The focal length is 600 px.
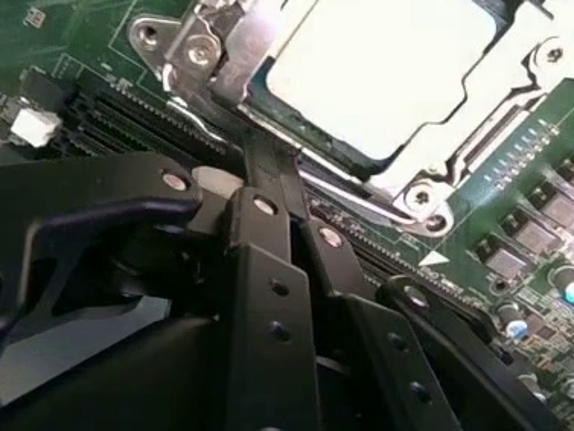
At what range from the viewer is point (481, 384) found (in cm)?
10.6

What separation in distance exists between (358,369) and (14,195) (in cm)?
5.7

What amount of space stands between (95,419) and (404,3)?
113mm

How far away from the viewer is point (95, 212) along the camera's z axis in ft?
0.301

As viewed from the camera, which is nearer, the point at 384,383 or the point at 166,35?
the point at 384,383

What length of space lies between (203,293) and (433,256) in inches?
3.87

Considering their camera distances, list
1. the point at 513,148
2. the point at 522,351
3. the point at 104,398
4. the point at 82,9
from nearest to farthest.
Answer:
the point at 104,398 < the point at 82,9 < the point at 513,148 < the point at 522,351

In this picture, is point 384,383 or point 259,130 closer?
point 384,383

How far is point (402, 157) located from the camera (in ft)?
0.525

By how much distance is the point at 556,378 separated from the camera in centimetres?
21.4

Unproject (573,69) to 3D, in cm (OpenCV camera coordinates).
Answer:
(7.1, -3.6, 15.7)

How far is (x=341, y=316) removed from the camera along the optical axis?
0.102 meters

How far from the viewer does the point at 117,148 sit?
155 millimetres

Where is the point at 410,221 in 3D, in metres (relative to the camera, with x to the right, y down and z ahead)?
(0.034, 0.002, 0.175)

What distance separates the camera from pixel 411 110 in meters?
0.154

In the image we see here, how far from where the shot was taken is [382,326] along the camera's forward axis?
100 mm

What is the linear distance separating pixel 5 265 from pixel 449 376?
7.6 centimetres

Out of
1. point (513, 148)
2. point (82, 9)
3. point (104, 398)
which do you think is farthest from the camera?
point (513, 148)

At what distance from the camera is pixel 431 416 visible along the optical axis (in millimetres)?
84

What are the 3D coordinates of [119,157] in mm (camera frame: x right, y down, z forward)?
(-31, -11, 108)

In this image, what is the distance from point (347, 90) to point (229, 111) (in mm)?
31

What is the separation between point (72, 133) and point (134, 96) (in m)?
0.019

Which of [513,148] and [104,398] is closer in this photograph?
[104,398]
